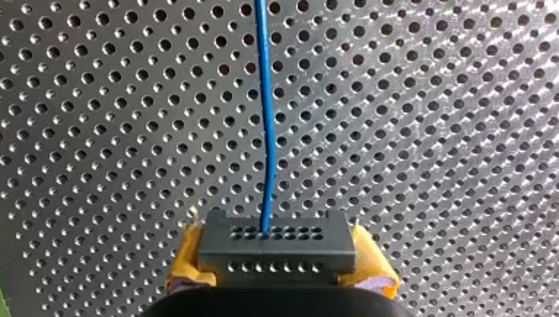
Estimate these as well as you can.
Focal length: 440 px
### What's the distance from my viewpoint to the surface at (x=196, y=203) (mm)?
about 373 mm

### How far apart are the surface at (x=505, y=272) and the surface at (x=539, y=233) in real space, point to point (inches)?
about 1.9 in

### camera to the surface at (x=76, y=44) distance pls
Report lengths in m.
about 0.316 m

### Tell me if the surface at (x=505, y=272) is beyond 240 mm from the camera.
yes

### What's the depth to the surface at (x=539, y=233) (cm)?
about 40.6 cm

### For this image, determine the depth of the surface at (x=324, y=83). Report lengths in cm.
about 33.8 cm

